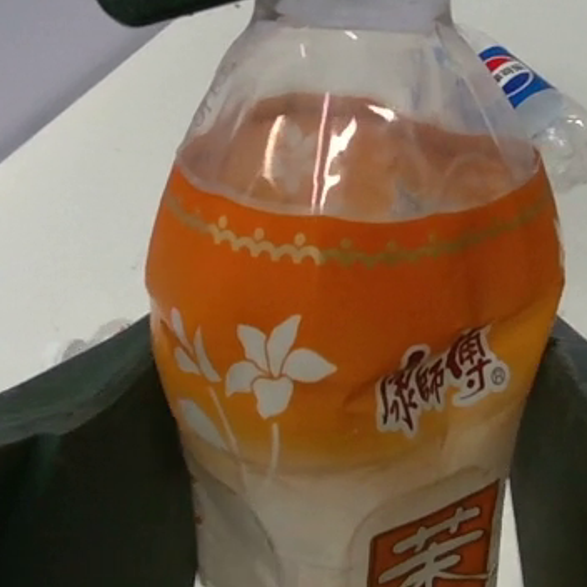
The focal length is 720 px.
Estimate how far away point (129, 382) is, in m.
0.090
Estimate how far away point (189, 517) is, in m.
0.106
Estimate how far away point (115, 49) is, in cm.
76.1
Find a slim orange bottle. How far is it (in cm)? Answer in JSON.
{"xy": [356, 274], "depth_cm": 8.3}
